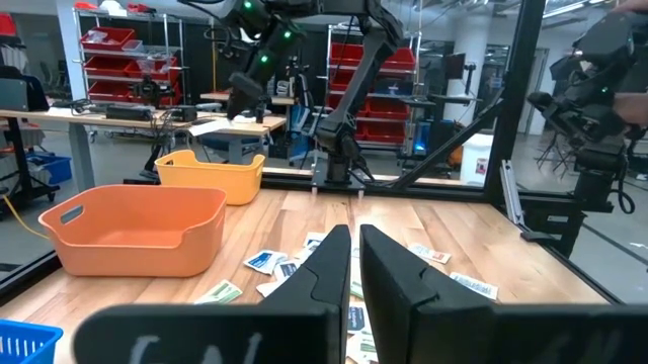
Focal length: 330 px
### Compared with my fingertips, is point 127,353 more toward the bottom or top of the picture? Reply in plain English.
Point 127,353 is nearer the bottom of the picture than the fingertips.

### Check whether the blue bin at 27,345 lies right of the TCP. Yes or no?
no

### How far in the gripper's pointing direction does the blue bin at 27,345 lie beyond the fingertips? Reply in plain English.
The forward offset of the blue bin at 27,345 from the gripper's fingertips along the tool axis is 99 millimeters.

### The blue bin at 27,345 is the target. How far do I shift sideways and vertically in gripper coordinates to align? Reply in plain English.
To center the blue bin at 27,345 on the tool axis, the gripper moves 245 millimeters to the left and 150 millimeters down.

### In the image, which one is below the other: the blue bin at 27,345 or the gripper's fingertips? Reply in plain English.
In the image, the blue bin at 27,345 is below the gripper's fingertips.

